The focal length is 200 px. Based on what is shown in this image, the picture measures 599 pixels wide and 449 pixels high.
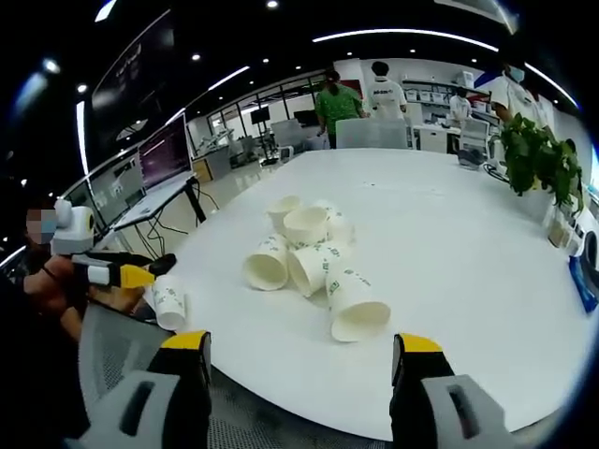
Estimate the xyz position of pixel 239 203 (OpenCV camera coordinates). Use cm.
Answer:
(-22.3, -12.3, 68.2)

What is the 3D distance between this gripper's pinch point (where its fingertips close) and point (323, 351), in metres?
0.12

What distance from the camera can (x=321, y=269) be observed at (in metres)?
0.27

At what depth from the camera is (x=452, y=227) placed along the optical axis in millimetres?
337

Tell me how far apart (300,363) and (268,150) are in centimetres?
463.9

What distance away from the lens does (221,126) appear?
4.65 m

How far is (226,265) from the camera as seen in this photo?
39.7cm

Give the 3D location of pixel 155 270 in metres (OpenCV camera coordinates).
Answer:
(-0.381, 0.088, 0.411)

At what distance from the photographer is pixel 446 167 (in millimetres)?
626

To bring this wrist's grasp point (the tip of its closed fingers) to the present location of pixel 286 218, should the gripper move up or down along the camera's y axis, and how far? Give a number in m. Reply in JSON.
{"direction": "up", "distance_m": 0.087}

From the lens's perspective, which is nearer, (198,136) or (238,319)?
(238,319)

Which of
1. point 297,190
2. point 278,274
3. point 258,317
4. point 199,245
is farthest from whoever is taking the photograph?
point 297,190

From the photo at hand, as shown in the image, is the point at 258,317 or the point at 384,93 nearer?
the point at 258,317

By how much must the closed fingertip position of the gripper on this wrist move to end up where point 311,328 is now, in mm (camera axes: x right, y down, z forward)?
(3, 68, 117)

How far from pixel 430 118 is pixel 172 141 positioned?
4.69m

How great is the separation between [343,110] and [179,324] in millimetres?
1811

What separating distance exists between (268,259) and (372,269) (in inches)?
6.68

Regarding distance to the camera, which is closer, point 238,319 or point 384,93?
point 238,319

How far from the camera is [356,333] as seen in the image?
0.701 ft

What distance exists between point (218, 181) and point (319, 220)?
415.8 cm

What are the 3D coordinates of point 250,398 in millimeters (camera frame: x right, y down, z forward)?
(-61, 196, 175)

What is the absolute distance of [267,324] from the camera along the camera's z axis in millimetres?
264

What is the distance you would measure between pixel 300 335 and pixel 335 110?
177.0cm

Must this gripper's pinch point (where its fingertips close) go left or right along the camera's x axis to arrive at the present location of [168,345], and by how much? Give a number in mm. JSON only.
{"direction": "left", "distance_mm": 79}

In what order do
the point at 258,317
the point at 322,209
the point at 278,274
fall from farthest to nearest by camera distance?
the point at 322,209 > the point at 278,274 > the point at 258,317

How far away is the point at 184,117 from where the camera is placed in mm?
495

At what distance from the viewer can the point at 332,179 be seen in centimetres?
68.7
